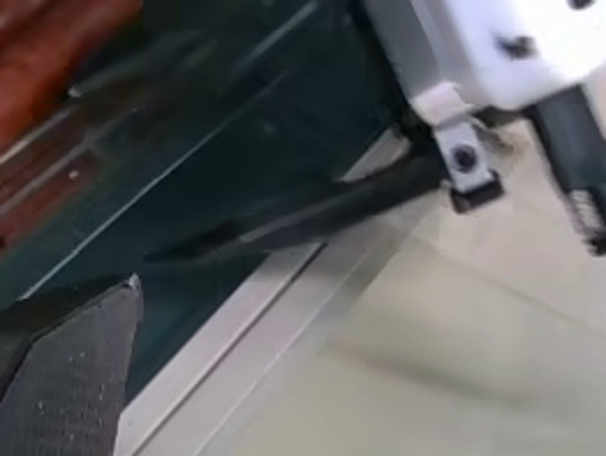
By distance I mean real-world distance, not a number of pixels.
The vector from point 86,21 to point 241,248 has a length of 0.076 meters.
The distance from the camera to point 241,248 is 0.229 meters.
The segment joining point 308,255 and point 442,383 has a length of 0.060 meters.
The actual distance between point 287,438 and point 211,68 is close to 0.105 meters.
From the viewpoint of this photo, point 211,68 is 0.251 meters away.
